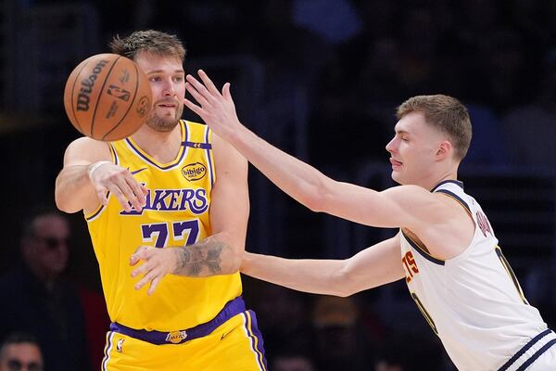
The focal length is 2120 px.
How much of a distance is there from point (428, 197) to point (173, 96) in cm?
172

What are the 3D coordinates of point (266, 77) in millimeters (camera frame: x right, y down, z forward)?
(-128, -1194, 23437)

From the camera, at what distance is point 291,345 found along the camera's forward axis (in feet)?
61.3

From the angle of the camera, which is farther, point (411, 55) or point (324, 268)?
point (411, 55)

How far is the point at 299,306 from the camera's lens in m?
19.7

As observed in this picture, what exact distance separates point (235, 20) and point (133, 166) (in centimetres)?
1239

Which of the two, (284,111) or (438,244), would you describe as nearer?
(438,244)

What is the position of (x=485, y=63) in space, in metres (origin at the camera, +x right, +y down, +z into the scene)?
(2.27, -1.33, 23.17)

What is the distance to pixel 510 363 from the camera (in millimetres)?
11086

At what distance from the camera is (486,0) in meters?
23.9

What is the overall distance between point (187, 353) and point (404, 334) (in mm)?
5723

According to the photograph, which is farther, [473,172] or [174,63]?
[473,172]

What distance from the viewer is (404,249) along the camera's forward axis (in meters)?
11.9

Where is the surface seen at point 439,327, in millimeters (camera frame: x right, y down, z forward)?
(880, 774, 11523)

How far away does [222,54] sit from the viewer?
23.3 m

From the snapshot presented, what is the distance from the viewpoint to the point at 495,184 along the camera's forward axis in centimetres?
2089

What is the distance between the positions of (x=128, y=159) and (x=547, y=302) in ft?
27.4

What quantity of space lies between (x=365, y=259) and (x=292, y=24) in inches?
436

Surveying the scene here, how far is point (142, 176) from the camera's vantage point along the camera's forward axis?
1199 cm

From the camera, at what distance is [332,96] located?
22.2m

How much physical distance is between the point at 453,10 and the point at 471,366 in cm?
1327
